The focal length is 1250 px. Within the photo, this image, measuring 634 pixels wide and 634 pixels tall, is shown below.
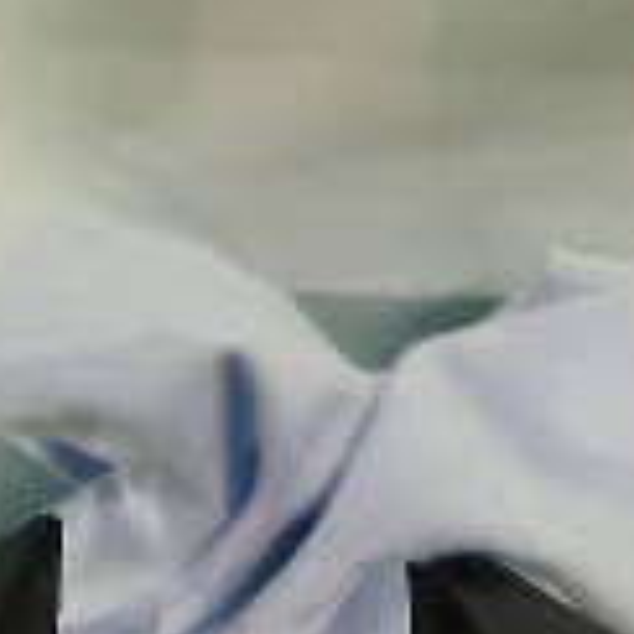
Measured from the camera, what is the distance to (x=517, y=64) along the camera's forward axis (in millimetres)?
223

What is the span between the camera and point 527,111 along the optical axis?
0.741ft

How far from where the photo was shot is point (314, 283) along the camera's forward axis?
0.228m

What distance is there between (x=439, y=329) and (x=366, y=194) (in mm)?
30

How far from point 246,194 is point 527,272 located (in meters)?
0.056

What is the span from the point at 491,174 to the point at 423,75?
0.88 inches

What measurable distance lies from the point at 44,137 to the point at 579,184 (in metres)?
0.097

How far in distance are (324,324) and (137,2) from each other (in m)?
0.066

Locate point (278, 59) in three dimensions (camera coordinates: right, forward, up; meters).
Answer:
(-0.007, 0.213, 0.044)

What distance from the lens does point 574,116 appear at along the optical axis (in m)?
0.228

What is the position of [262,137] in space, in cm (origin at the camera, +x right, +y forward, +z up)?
(-0.9, 21.7, 3.1)

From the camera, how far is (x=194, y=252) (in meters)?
0.216

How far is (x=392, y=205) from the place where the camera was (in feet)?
0.741

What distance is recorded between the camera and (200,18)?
8.21 inches

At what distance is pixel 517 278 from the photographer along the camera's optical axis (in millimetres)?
236

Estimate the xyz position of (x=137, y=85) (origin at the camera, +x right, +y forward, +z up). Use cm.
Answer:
(-3.0, 21.0, 3.9)

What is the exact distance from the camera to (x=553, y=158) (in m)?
0.230
